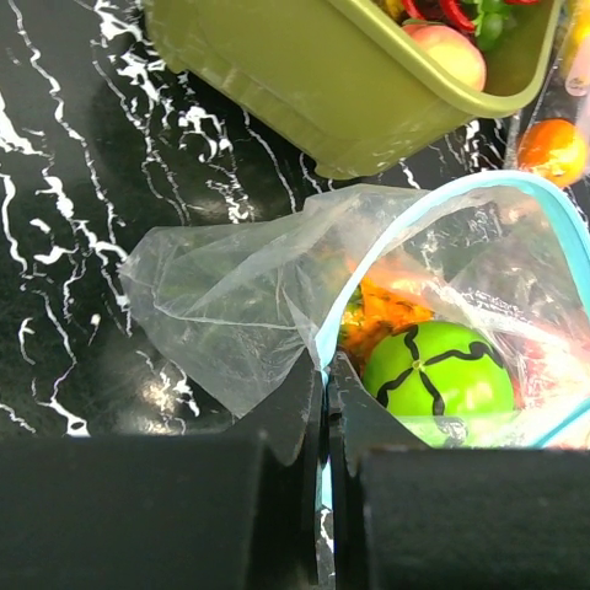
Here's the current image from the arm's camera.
quick one: does the light-blue zip strip move right or left to get to the green ball?
left
In relation to the green ball, is the green bin at (325, 70) right or left in the image?
left
Is the green ball skinnier than 20mm? Return a boolean.
false
Looking at the light-blue zip strip, would the green bin at (325, 70) have to come closer to the camera or go farther from it to end up there?
closer
To bring the green ball over to the light-blue zip strip, does the robot need to move it down or up in the image?
up
For the light-blue zip strip to reach the green bin at (325, 70), which vertical direction in the image does it need to move?
up
